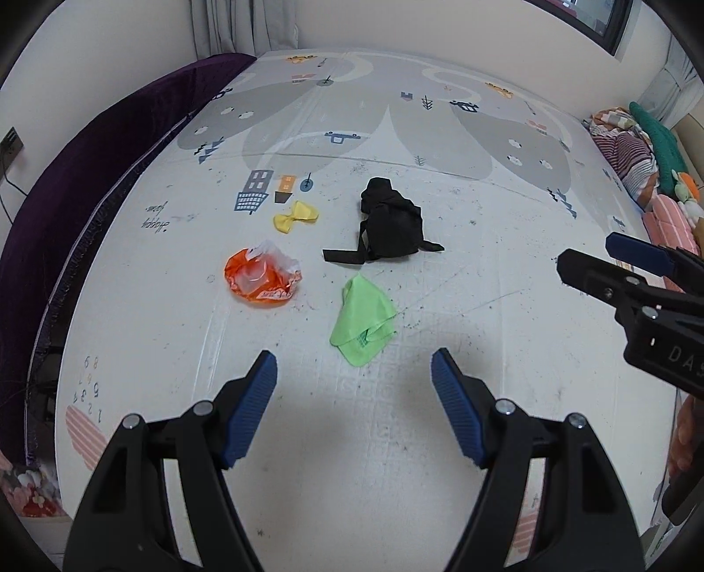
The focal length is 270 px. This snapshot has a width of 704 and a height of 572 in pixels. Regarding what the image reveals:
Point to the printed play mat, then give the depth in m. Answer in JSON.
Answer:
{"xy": [440, 440], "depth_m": 0.281}

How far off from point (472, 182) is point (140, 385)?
658mm

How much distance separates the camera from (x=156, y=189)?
0.438 meters

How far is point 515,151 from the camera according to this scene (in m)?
0.527

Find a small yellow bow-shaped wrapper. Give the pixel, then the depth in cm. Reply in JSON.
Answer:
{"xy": [296, 217], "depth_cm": 39.5}

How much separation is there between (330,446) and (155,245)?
1.399ft

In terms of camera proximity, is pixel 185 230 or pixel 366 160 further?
pixel 366 160

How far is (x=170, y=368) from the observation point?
0.980ft

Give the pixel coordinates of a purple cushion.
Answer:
(88, 176)

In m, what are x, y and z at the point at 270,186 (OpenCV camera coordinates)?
(-0.141, -0.168, 0.422)

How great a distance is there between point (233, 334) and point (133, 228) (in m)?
0.342

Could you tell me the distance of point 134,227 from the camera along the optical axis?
0.397 metres

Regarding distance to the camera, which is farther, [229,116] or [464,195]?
[229,116]

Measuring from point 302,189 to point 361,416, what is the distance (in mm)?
350

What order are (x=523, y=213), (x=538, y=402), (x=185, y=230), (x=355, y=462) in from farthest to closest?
(x=523, y=213) > (x=185, y=230) > (x=538, y=402) > (x=355, y=462)

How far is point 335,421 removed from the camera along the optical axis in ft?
0.953

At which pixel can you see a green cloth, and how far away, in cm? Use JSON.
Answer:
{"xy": [363, 319], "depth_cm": 32.7}

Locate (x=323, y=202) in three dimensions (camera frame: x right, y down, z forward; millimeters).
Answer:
(-47, -131, 412)

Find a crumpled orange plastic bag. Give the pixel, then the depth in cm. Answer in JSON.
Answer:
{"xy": [262, 277], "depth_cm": 32.0}

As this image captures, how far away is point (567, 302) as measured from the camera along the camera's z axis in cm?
36.2

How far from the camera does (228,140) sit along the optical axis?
49.6 centimetres

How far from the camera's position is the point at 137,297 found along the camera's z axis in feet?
1.109
